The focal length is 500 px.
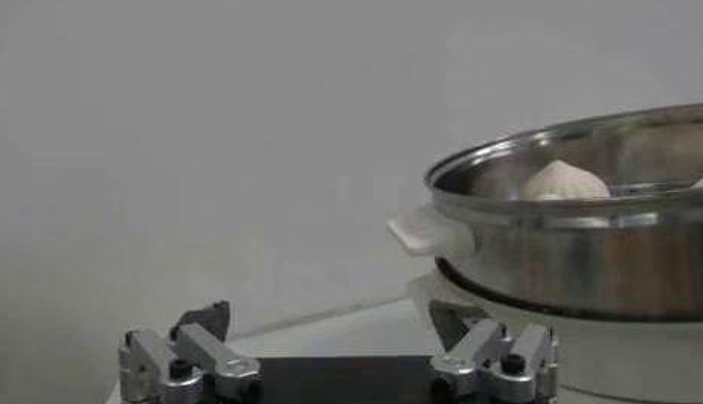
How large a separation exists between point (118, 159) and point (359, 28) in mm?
361

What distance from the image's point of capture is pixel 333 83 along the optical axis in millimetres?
658

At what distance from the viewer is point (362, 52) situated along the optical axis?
0.655m

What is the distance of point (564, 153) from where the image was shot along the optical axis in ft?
1.757

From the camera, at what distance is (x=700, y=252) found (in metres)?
0.279

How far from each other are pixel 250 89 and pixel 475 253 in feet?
1.327

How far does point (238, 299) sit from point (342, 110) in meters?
0.302

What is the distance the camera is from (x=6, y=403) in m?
0.689

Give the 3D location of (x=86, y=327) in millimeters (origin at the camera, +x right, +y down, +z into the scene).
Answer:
(-378, 178, 681)

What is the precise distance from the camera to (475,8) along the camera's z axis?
0.663 metres

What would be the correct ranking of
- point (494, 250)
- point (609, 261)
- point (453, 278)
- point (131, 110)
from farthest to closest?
1. point (131, 110)
2. point (453, 278)
3. point (494, 250)
4. point (609, 261)

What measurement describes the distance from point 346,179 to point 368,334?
206 millimetres

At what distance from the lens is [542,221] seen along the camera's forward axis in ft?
1.003

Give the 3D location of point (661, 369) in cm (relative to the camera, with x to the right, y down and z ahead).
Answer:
(17.8, 9.7, 30.8)

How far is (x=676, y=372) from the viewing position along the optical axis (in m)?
0.306

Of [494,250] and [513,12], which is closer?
[494,250]

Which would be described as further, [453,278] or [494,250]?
[453,278]
